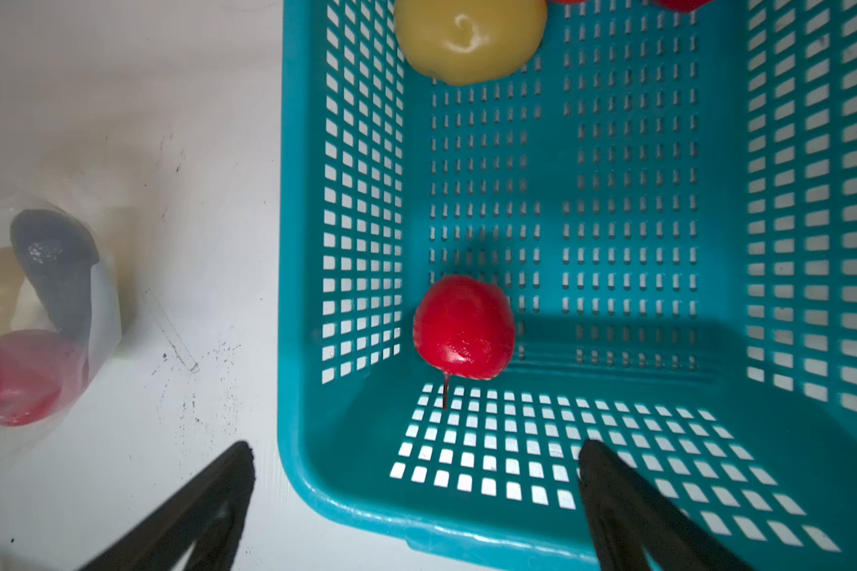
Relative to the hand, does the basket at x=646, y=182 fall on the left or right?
Right.
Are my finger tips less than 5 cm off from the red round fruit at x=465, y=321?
Nope.
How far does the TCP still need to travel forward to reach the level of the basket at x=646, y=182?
14.6 cm.
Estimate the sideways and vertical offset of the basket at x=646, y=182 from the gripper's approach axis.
Right: 14.7 cm; up: 4.3 cm.
